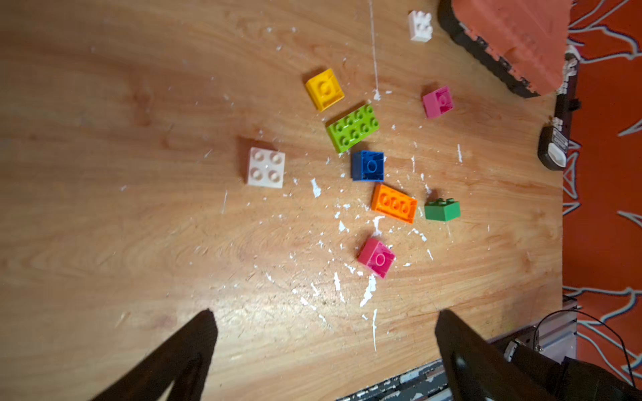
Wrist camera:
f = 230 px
### If the picture were mirrored top-to-bottom, would the small magenta brick at [375, 256] then sit nearer the bottom edge than the blue brick at [366, 160]?
no

### In the camera view, is neither 'the gripper is right of the small magenta brick at [375, 256]' nor 'the small magenta brick at [375, 256] is left of the gripper' false?
no

